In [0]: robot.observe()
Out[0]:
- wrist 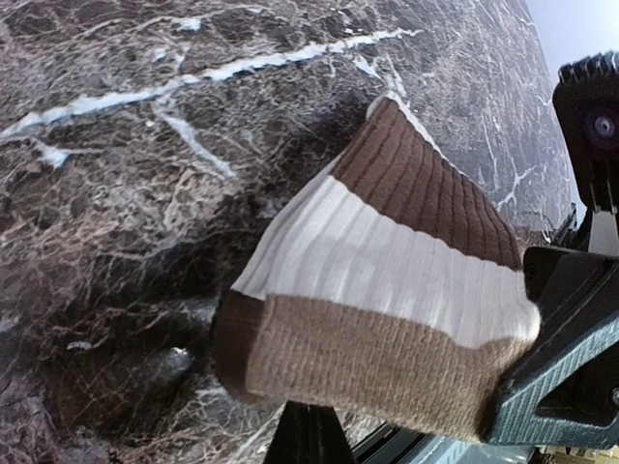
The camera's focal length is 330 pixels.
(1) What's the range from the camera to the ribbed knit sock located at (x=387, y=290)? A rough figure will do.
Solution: 0.09 m.
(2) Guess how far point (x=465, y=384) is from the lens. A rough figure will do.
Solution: 0.06 m.
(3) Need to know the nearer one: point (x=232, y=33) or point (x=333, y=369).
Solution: Point (x=333, y=369).
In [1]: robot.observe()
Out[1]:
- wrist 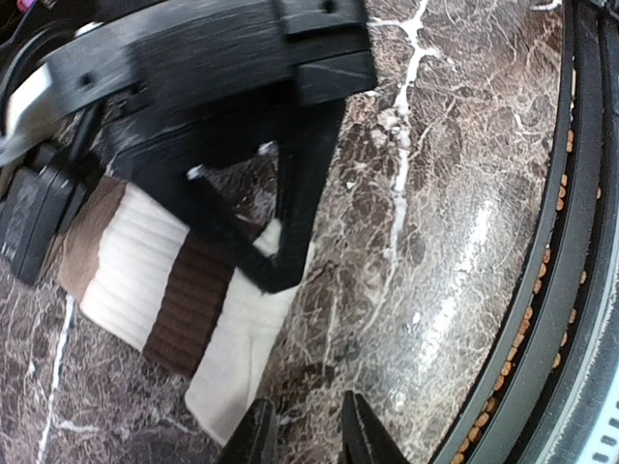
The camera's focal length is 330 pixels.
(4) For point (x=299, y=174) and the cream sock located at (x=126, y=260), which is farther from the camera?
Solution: The cream sock located at (x=126, y=260).
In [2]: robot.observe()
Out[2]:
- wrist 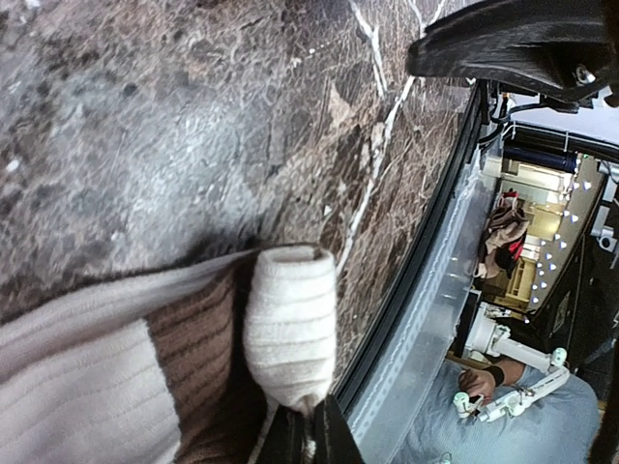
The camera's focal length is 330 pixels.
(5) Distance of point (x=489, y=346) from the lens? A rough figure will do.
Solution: 0.82 m.
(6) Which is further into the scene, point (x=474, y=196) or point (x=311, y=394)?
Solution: Point (x=474, y=196).
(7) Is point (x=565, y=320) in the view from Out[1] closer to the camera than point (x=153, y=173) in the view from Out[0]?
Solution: No.
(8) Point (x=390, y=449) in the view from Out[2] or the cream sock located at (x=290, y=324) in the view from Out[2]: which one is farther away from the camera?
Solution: Point (x=390, y=449) in the view from Out[2].
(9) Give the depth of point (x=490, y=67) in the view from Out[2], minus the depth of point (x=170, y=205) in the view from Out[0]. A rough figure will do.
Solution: -0.03 m.
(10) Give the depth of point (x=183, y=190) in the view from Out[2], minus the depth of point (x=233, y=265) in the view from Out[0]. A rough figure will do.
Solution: -0.05 m.
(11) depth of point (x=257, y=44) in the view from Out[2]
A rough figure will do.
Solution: 0.07 m.
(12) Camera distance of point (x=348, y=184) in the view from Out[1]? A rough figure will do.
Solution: 0.16 m.
